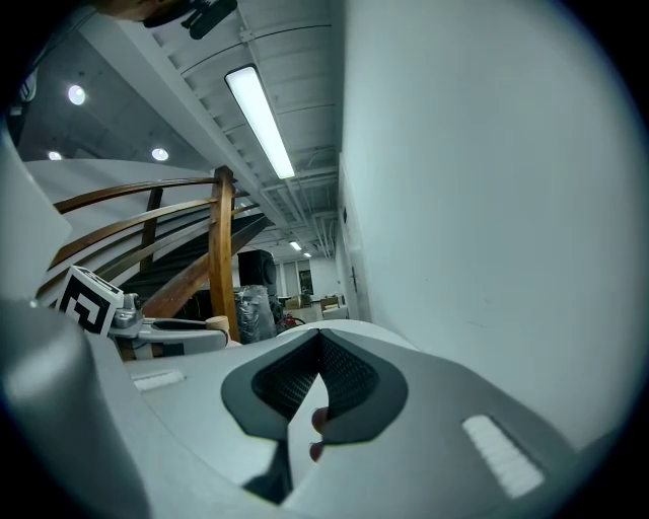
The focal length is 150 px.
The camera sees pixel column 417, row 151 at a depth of 0.303 m.
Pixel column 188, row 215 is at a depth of 2.119 m.
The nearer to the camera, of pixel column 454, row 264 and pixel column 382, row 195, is pixel column 454, row 264.
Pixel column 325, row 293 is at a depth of 4.180 m.
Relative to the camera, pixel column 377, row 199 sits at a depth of 0.655 m.
